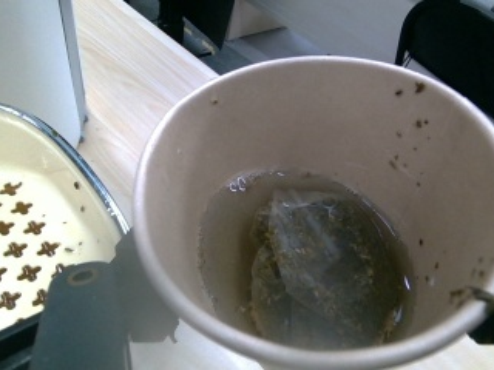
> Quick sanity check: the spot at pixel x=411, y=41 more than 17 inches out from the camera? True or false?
true
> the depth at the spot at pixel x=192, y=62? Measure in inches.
17.6 inches
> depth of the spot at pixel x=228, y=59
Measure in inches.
68.5 inches
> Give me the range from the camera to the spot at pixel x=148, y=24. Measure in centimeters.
48.7 centimeters
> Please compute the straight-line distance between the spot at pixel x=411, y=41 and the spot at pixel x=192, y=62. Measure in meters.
0.572 meters
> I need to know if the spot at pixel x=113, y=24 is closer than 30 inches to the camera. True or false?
true
